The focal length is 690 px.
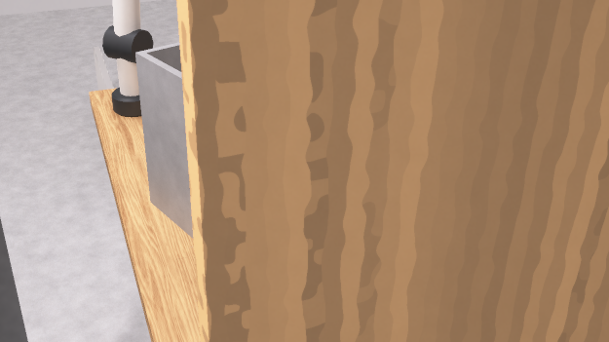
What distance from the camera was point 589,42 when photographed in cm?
29.7

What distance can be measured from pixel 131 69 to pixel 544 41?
3.233 ft

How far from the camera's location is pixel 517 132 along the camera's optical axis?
0.306 metres

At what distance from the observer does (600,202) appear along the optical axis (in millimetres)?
347

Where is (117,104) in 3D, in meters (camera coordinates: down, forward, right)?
(-0.116, 1.203, -0.329)

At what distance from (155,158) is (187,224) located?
0.099 meters

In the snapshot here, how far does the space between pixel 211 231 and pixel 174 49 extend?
647 millimetres

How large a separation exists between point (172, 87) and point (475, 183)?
1.817ft

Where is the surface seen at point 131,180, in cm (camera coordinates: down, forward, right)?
(1.5, 101.5, -25.7)

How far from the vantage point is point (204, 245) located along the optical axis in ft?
0.901

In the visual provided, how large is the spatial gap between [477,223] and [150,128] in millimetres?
635

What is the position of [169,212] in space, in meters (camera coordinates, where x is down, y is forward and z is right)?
(0.056, 0.924, -0.182)

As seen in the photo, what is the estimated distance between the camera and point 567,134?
318 mm

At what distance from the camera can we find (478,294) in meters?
0.347

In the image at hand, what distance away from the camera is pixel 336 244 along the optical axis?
0.981ft

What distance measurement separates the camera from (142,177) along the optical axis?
1.024 m

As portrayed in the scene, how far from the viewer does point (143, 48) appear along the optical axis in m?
1.173

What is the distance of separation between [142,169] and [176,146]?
224 mm
